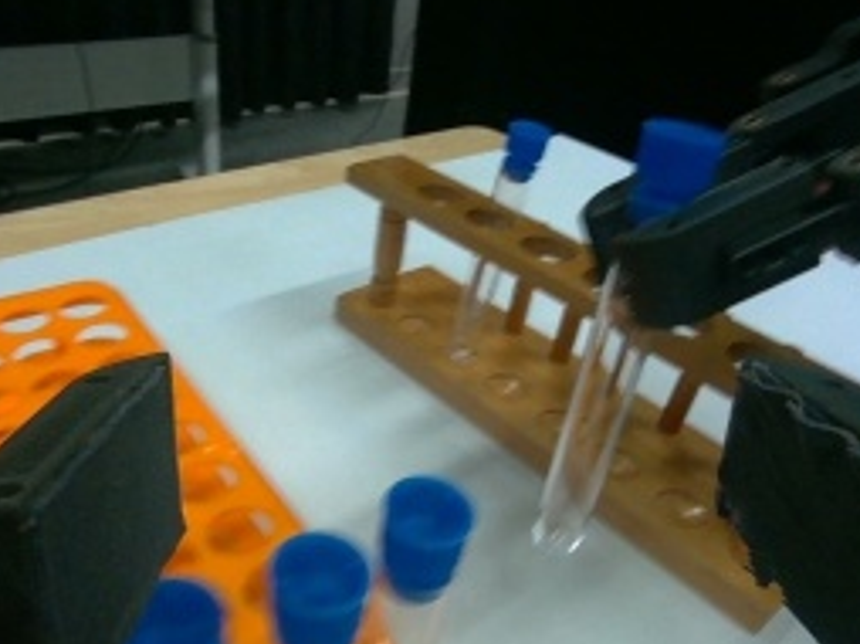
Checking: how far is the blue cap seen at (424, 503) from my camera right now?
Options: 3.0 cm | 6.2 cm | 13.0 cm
13.0 cm
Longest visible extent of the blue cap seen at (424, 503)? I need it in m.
0.021 m
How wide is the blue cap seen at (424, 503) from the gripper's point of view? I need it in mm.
14 mm
